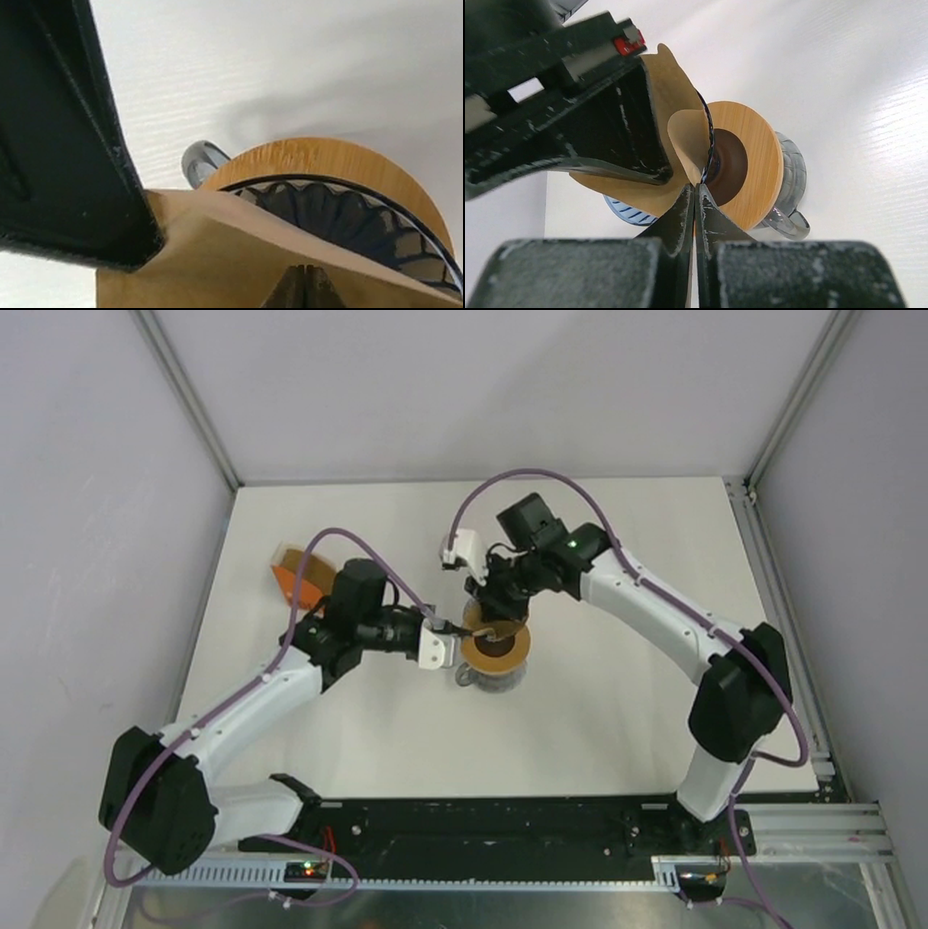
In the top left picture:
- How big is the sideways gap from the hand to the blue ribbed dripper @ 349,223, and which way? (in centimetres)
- The lateral move that lines the hand up with the blue ribbed dripper @ 349,223 is 1.4 cm to the right.
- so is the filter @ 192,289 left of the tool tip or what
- Yes
